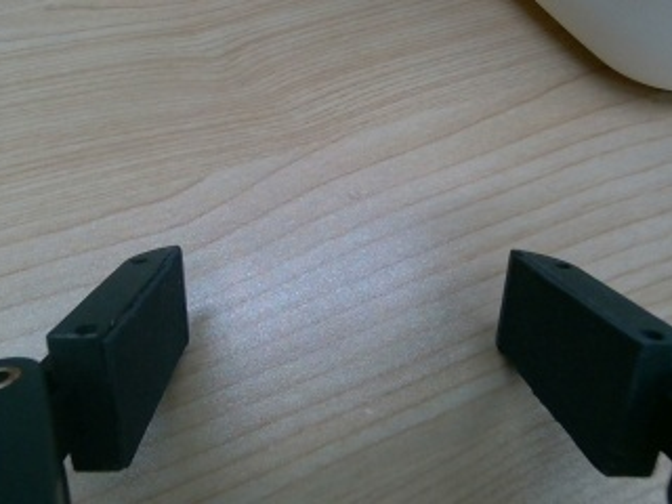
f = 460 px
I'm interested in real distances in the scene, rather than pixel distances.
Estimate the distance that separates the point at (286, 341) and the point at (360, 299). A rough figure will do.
0.02 metres

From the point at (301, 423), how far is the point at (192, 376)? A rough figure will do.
0.03 metres

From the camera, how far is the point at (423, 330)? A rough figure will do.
0.11 metres

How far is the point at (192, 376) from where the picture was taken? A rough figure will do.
0.10 metres

